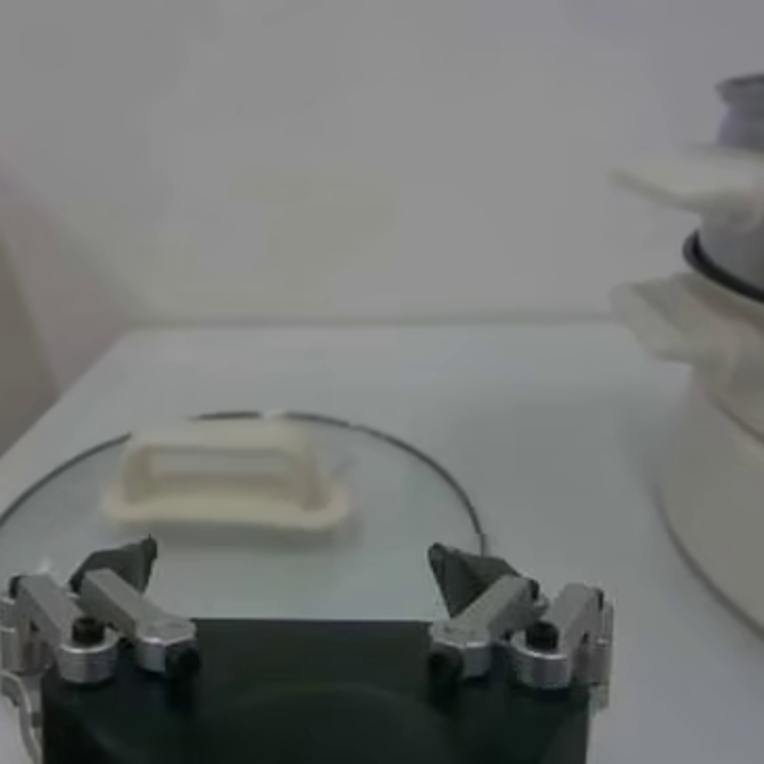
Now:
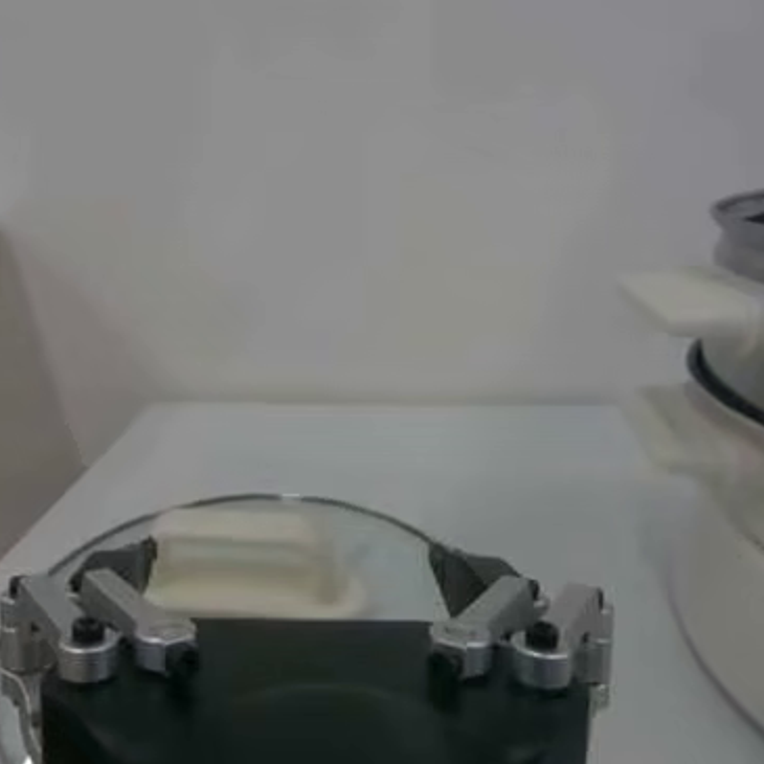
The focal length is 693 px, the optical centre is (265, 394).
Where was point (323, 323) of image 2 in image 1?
[304, 242]
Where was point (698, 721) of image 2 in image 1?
[684, 613]
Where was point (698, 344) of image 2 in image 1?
[695, 234]
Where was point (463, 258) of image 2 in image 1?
[449, 171]
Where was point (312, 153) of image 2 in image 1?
[292, 60]
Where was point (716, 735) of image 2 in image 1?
[702, 626]
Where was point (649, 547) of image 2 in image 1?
[636, 454]
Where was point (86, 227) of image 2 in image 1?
[55, 143]
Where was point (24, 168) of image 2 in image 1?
out of view
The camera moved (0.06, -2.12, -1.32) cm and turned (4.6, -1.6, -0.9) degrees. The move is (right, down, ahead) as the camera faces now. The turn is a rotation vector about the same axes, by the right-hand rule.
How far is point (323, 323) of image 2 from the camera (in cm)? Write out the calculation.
In image 1: (304, 242)
Lens distortion: small
Corrected for the turn = (304, 242) rotated by (-4.6, 1.6, 0.9) degrees = (325, 300)
Shift in y = 300 − 323 = -23 px
Pixels from centre = 300 − 394 = -94 px
Depth = (focal length × move down − pixels from centre × move ahead) ÷ shift = (693 × (-2.12) − (-94) × (-1.32)) ÷ (-23) = (-1469.16 − 124.08) ÷ (-23) = -1593.24 ÷ (-23) = 69.3 cm
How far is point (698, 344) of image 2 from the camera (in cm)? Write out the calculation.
In image 1: (695, 234)
Lens distortion: small
Corrected for the turn = (695, 234) rotated by (-4.6, 1.6, 0.9) degrees = (718, 296)
Shift in y = 296 − 344 = -48 px
Pixels from centre = 296 − 394 = -98 px
Depth = (focal length × move down − pixels from centre × move ahead) ÷ shift = (693 × (-2.12) − (-98) × (-1.32)) ÷ (-48) = (-1469.16 − 129.36) ÷ (-48) = -1598.52 ÷ (-48) = 33.3 cm
